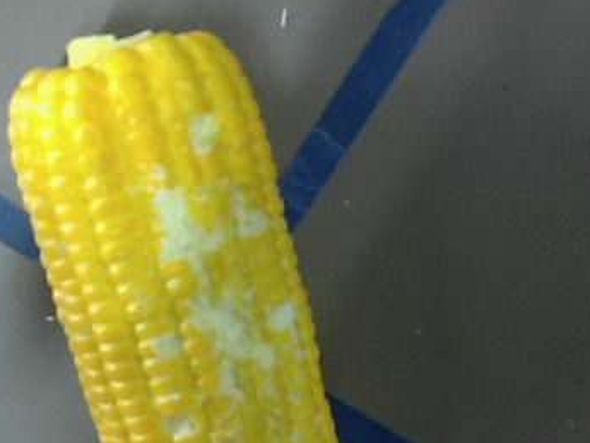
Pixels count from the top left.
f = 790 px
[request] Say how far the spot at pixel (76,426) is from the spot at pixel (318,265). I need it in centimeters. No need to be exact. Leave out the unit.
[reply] 7
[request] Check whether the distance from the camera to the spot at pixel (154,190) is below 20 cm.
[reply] Yep.
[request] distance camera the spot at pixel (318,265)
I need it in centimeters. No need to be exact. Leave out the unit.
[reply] 20
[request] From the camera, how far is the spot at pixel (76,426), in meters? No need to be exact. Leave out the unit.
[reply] 0.20
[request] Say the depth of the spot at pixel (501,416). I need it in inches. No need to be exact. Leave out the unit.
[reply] 8
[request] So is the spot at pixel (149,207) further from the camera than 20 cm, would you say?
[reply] Nope.
